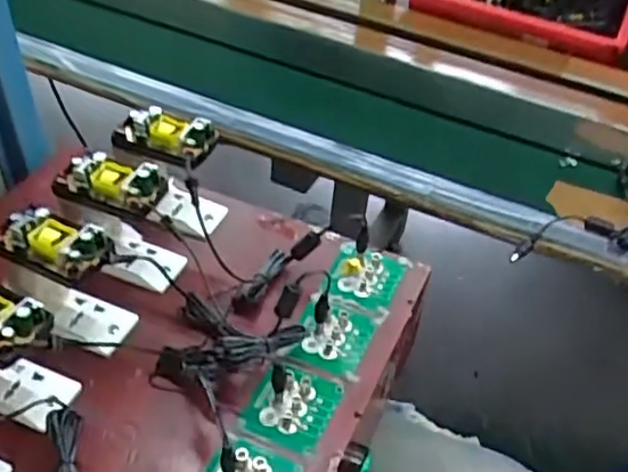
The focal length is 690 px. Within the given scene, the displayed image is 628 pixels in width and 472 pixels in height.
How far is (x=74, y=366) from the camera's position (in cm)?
53.2

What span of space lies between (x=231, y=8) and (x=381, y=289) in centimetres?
46.9

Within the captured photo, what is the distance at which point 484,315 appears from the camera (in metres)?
1.37

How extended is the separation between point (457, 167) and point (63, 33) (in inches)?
23.54

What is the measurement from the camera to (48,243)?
500 mm

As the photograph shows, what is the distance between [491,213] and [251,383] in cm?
30.1

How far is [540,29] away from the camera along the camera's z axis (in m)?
0.79

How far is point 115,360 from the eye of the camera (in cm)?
53.4

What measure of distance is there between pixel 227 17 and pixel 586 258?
529 millimetres

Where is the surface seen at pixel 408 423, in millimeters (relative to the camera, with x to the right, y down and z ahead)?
(103, 203, 736)

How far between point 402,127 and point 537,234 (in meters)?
0.25

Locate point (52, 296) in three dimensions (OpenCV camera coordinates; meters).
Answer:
(-0.210, 0.050, 0.564)

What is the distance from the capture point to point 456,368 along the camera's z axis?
1.41 m

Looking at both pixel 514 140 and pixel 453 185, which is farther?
pixel 514 140

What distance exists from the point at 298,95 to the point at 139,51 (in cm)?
25.2

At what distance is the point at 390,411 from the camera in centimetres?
73.8

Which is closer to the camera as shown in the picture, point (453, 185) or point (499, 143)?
point (453, 185)

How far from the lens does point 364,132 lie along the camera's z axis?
86.6 centimetres

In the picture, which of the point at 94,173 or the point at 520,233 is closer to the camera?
the point at 94,173

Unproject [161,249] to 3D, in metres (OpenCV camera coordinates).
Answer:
(-0.135, 0.012, 0.618)

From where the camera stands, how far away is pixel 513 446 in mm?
1498

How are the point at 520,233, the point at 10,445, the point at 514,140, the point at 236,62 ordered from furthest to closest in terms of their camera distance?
the point at 236,62 > the point at 514,140 > the point at 520,233 > the point at 10,445

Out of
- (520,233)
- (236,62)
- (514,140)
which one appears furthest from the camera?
(236,62)
